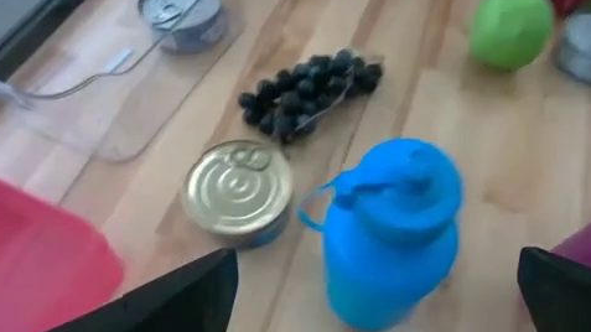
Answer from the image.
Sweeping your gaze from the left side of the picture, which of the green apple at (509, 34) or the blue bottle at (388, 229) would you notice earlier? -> the blue bottle
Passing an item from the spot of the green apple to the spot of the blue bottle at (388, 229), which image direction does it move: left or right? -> left
